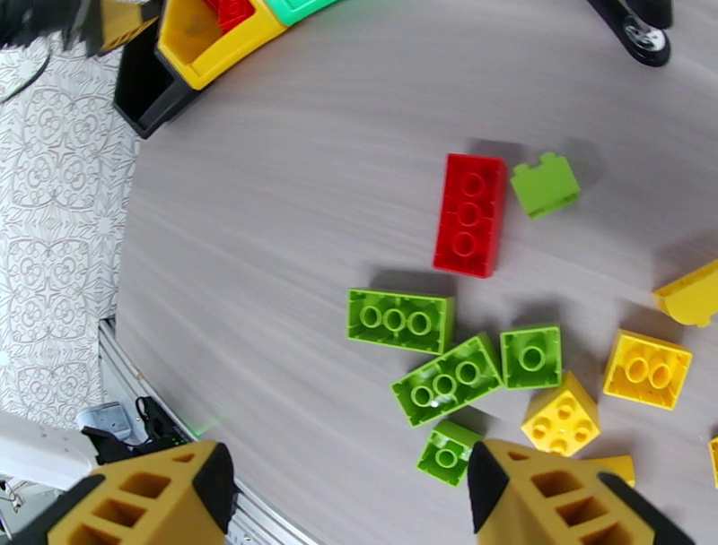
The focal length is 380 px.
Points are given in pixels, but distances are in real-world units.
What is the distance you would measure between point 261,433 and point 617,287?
30.6 centimetres

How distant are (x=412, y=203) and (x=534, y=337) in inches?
4.35

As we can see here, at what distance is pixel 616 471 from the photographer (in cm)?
15.0

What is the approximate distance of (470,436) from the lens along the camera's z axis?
0.204 meters

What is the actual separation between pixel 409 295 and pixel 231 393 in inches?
8.69

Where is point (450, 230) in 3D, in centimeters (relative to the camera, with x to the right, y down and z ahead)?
(4.9, -2.4, 19.4)

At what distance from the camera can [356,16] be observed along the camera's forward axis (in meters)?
0.249

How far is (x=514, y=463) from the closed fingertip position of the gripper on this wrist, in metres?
0.038

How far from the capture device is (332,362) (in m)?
0.271

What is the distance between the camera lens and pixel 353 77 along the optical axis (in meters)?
0.254

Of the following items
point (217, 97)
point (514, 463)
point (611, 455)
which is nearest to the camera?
point (514, 463)

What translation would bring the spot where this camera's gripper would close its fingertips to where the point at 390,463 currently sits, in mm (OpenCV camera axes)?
(22, 85, 158)

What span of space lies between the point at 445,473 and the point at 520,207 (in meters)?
0.164

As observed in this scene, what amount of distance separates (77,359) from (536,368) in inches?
27.17

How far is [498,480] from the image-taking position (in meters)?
0.071

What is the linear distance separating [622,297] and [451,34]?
19.8cm

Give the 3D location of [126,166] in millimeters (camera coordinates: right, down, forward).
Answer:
(-371, -178, 501)

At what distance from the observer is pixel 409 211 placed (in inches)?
9.28

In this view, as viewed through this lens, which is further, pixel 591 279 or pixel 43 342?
pixel 43 342

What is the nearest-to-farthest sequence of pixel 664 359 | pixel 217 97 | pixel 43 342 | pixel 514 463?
pixel 514 463
pixel 664 359
pixel 217 97
pixel 43 342

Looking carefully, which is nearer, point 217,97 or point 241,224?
point 241,224

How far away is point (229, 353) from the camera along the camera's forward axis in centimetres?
33.5

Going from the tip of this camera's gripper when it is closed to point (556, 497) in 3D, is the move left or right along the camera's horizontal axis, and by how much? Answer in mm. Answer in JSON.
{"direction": "right", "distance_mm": 37}

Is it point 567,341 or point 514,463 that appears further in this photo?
point 567,341

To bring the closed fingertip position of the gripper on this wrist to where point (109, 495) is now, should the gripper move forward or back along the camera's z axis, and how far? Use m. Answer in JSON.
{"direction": "back", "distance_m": 0.035}

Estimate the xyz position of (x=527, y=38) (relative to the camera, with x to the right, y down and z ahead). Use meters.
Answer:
(0.108, -0.151, 0.184)

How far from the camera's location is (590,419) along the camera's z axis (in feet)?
0.478
